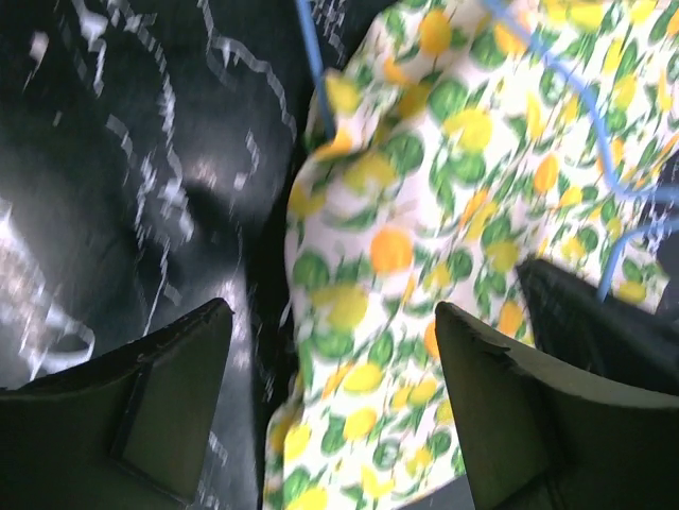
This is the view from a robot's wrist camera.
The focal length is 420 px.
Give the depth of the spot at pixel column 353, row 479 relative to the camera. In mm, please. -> 215 mm
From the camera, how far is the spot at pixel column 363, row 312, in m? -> 0.186 m
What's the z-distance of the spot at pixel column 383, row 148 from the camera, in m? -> 0.186 m
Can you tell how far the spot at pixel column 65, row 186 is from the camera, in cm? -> 16.8 cm
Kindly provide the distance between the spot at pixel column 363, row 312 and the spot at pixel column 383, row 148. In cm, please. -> 7.4 cm
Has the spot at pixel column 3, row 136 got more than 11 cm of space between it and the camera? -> Yes
